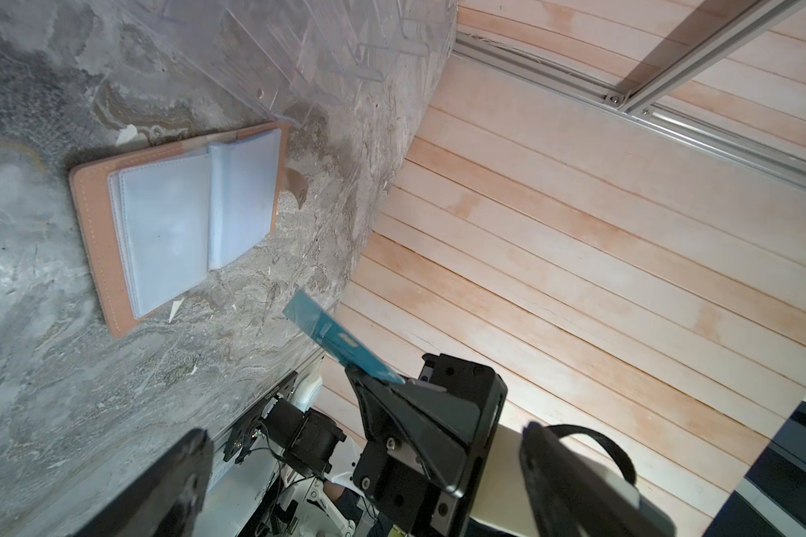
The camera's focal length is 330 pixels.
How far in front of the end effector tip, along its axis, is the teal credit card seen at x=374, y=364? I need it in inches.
2.3 inches.

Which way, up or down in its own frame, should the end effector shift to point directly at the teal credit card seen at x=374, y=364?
Down.

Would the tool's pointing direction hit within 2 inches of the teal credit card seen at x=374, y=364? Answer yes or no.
Yes.

